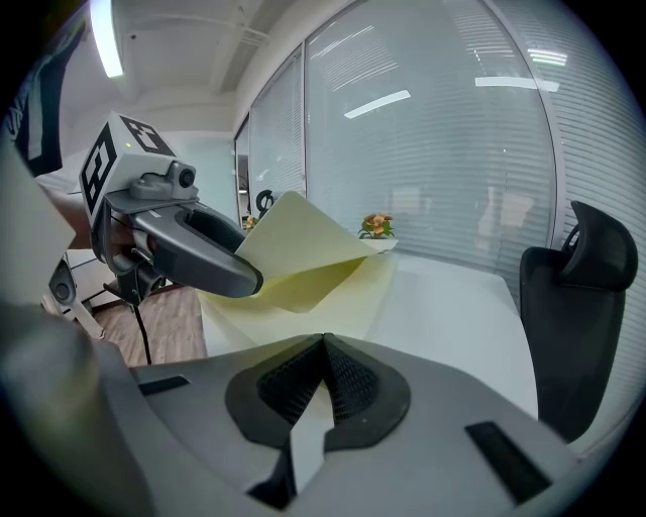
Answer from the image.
**Question:** Does pixel <205, 225> appear closer to the camera than pixel <264, 179> in this picture? (Y/N)
**Answer:** Y.

**Question:** Let me know the depth of pixel <398, 270>. (in inches)
**Answer:** Looking through the camera, pixel <398, 270> is about 15.6 inches away.

**Question:** how far away is pixel <353, 119> from the camera in this shot
(in inches)
**Answer:** Pixel <353, 119> has a depth from the camera of 21.1 inches.

**Question:** Need the farther of pixel <445, 200> and pixel <406, 223> from the camera.
**Answer:** Seen from the camera, of pixel <445, 200> and pixel <406, 223> the further one is pixel <406, 223>.

**Question:** How far into the scene is pixel <322, 127>, counting from the camera (inches)?
**Answer:** The range from the camera to pixel <322, 127> is 26.4 inches.

**Question:** distance from pixel <398, 270> to pixel <445, 200> (inches)?
**Answer:** Going straight from pixel <398, 270> to pixel <445, 200> covers 11.2 inches.

